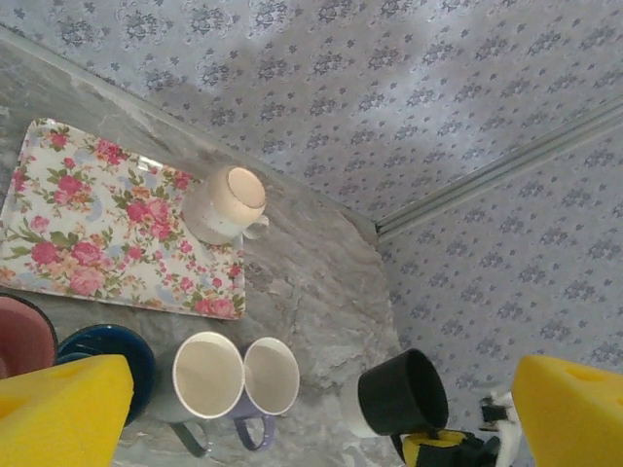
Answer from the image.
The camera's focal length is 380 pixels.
State whether the cream mug at 231,203 appears left or right of the gripper.
(1) left (2) right
(1) left
What's the camera depth reading for the cream mug at 231,203?
(1) 4.362 m (2) 1.033 m (3) 0.503 m (4) 2.123 m
(3) 0.503 m
